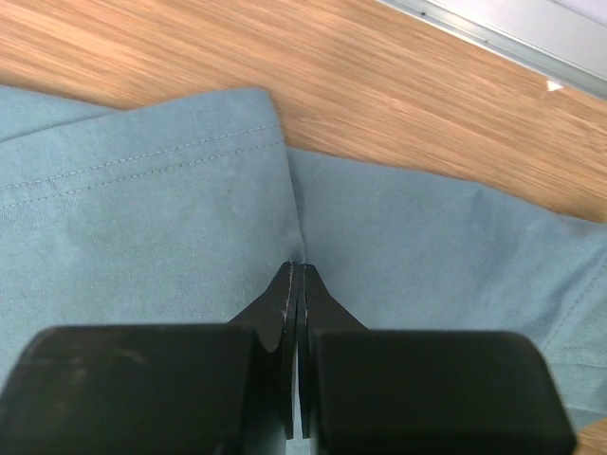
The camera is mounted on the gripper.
deeper of the spot at x=162, y=359 and the spot at x=465, y=137: the spot at x=465, y=137
depth of the spot at x=333, y=79: 0.148 meters
sensor-to-grey-blue t-shirt at x=171, y=237 distance: 0.150 meters
